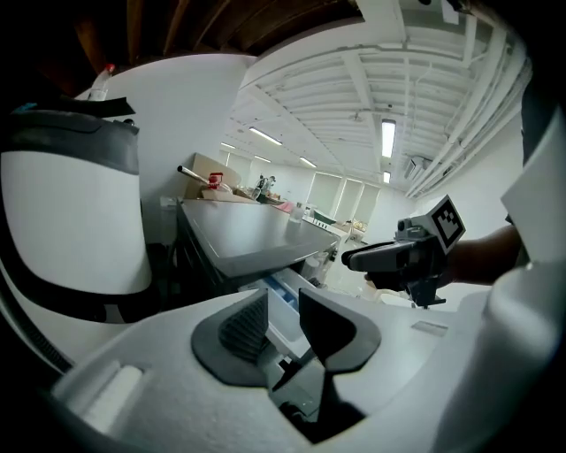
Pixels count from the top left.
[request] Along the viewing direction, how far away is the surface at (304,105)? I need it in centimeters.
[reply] 202.1 centimeters
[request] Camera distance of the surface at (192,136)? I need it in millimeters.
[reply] 1078 millimeters
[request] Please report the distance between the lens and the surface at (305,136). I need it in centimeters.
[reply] 335.9 centimeters
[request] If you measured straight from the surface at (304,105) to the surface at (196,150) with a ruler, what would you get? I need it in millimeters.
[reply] 2152 millimeters
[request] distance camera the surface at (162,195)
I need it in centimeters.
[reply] 109.9 centimeters
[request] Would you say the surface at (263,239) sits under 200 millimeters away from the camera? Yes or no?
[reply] No
